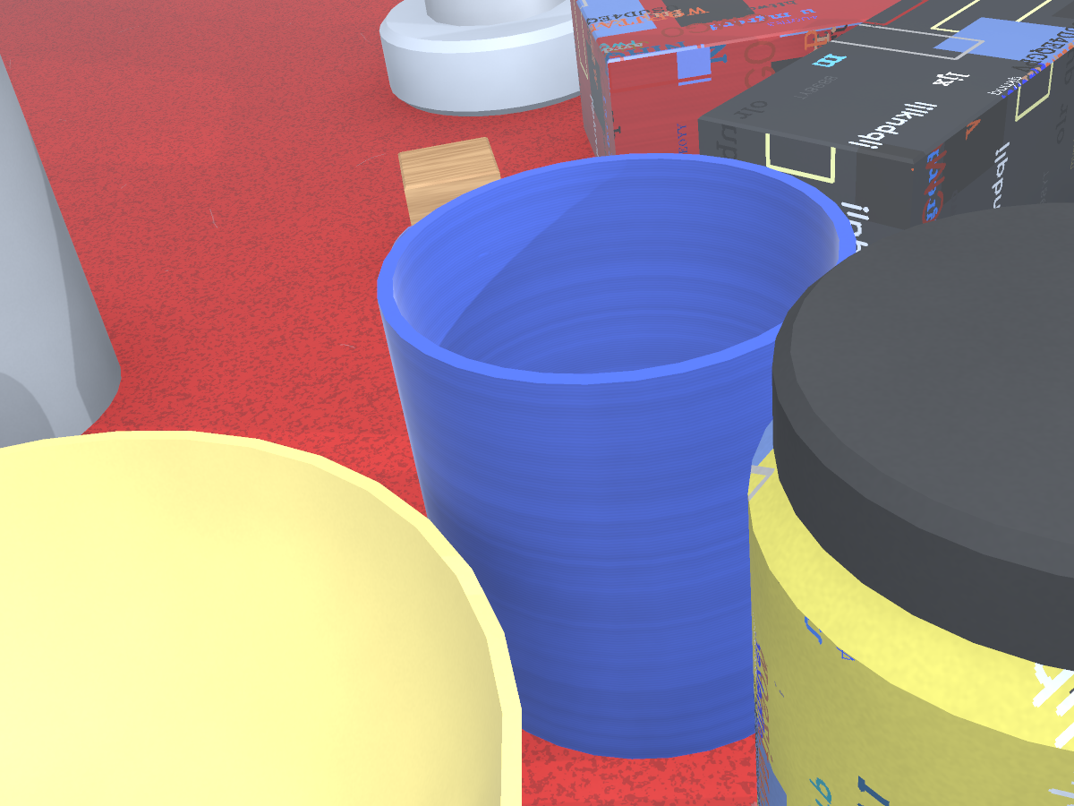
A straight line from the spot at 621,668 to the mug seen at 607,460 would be 5.0 centimeters long.
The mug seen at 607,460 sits 19.7 centimeters from the camera.
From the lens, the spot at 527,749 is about 24.6 centimeters away.
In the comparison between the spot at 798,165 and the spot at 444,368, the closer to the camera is the spot at 444,368.
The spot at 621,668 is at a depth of 22.5 centimeters.
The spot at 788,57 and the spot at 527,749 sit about 26.3 centimeters from each other.
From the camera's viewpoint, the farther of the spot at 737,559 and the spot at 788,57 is the spot at 788,57.
